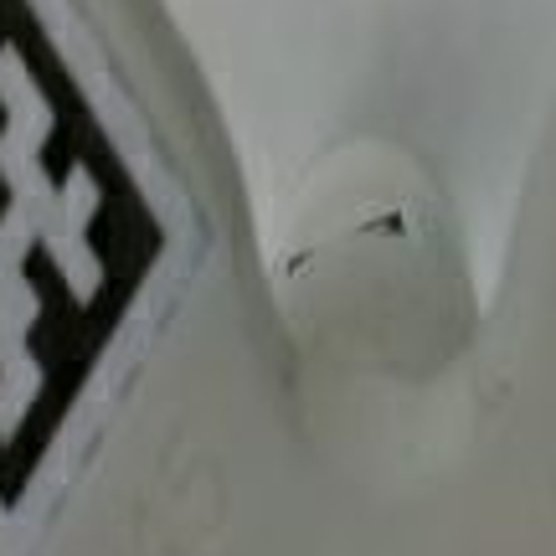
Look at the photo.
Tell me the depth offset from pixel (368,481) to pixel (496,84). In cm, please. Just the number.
8.9
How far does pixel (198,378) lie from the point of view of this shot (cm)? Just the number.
6.4
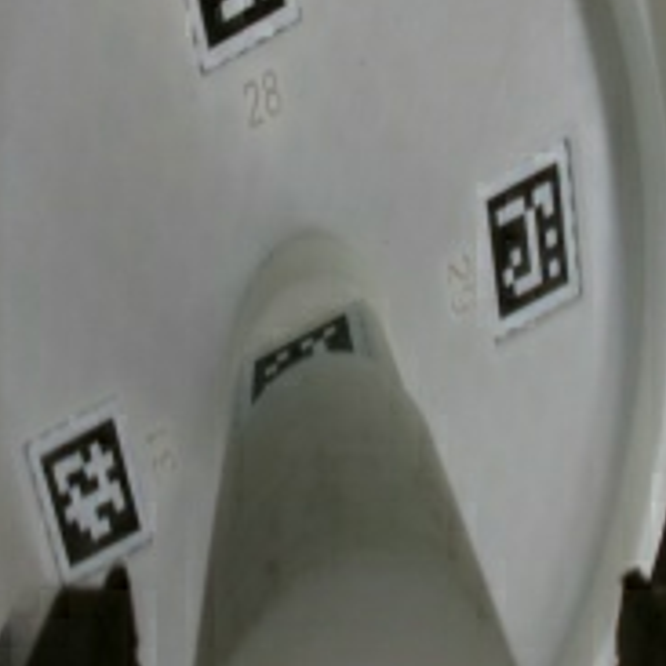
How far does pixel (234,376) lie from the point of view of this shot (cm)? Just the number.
14.6
